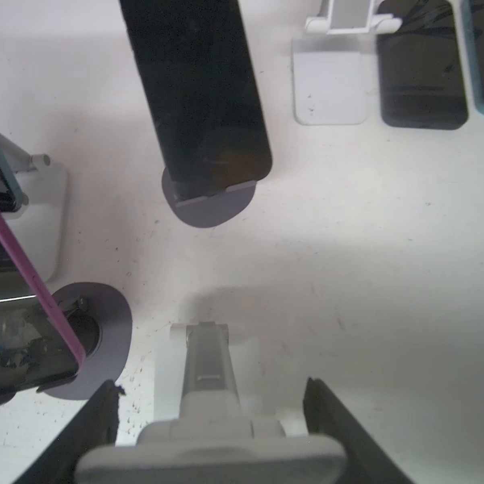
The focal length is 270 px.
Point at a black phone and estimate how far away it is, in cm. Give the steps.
Location: (187, 37)
Endpoints: (148, 102), (254, 75)
Span in the image = sqrt((254 - 148)^2 + (102 - 75)^2) = 109 px
True span ≈ 7.0 cm
Depth = focal length * true span / span in the image = 270 * 7.0 / 109 = 17.3 cm
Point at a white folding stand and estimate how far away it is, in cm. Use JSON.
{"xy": [330, 89], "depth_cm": 26.5}
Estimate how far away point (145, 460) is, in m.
0.064
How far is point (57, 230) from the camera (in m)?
0.242
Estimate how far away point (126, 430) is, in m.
0.195
